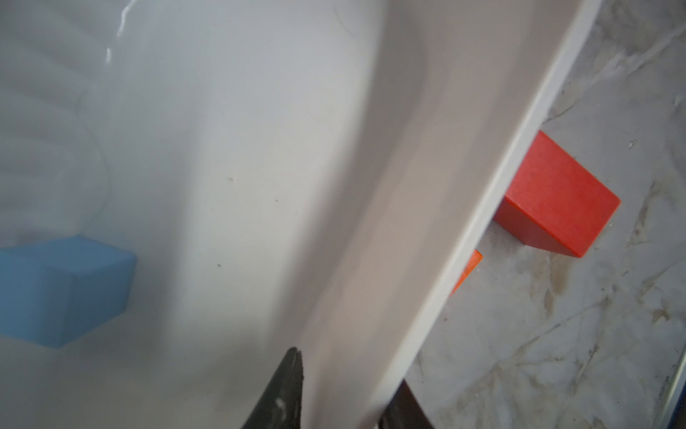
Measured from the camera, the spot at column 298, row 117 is 0.108 m away.
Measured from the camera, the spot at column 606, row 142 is 0.131 m away.
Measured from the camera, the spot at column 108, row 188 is 0.107 m away.
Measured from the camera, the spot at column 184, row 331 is 0.115 m away.
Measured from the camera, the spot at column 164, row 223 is 0.111 m away.
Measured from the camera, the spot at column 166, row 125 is 0.107 m away.
